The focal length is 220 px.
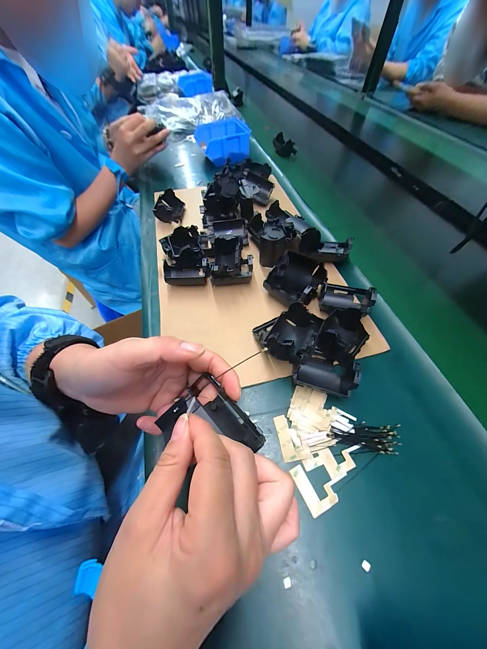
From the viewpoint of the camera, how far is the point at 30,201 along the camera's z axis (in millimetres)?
452

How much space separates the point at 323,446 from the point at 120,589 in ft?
0.66

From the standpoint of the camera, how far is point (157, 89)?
106.4 cm

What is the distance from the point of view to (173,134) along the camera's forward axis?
77.0cm

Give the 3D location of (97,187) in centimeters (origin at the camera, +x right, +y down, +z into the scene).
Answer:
(-41.6, -39.3, 63.6)

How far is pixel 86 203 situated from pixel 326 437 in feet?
2.72

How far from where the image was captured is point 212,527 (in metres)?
0.10

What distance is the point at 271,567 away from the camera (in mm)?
195

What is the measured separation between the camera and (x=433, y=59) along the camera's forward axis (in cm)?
110.6

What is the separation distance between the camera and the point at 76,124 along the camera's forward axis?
0.55m

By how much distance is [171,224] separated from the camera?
469 millimetres

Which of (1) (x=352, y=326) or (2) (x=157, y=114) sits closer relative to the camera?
(1) (x=352, y=326)

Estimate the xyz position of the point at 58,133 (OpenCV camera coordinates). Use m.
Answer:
(-0.407, -0.423, 0.491)

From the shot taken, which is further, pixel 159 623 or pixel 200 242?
pixel 200 242

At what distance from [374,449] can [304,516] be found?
0.326 feet

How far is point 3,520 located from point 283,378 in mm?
248

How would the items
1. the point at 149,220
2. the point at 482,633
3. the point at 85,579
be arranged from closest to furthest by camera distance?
the point at 85,579
the point at 482,633
the point at 149,220

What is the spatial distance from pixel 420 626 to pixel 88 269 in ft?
2.82

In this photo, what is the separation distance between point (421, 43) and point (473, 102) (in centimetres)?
81.2

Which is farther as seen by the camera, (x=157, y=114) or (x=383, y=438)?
(x=157, y=114)

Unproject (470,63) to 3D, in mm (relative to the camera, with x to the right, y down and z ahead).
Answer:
(849, -976, 833)

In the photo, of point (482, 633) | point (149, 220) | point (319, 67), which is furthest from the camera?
point (319, 67)

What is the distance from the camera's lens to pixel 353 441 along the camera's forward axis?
0.792 ft
